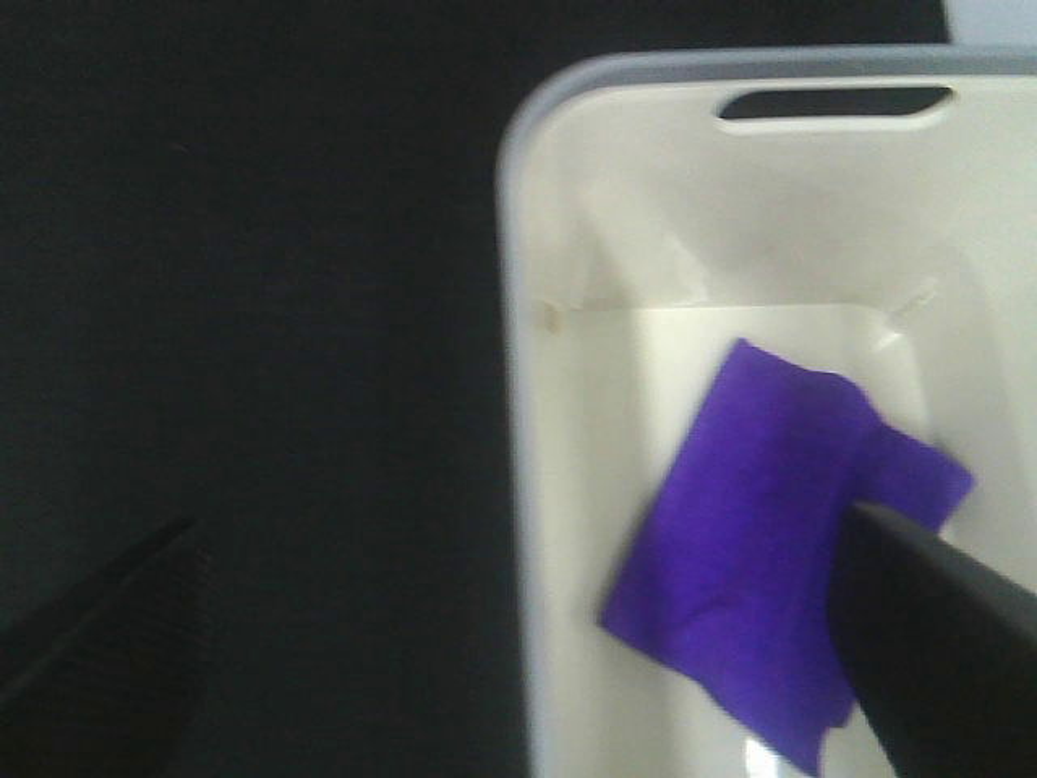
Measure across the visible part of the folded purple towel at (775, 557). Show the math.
Real span ≈ 17.6 cm
Opposite edges: (705, 690), (863, 394)
Span in pixels = √((863 - 705)² + (690 - 394)²) = 336 px
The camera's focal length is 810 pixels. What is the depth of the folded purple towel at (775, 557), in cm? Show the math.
Depth = focal length × real span / span in pixels = 810 × 17.6 / 336 = 42.4 cm
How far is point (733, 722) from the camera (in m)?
0.411
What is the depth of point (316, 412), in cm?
44.0
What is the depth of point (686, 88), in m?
0.273
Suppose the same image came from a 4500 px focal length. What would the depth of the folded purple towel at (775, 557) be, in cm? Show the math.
Depth = focal length × real span / span in pixels = 4500 × 17.6 / 336 = 235.7 cm
